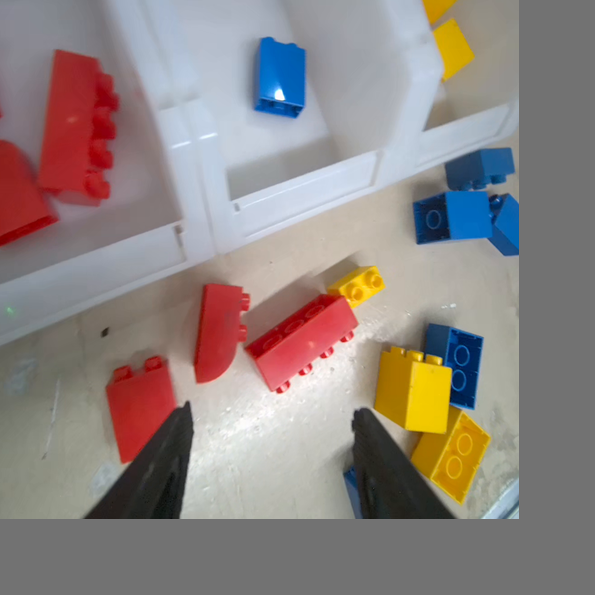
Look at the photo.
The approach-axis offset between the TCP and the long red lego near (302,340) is 2.8 inches.
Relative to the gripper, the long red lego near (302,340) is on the right.
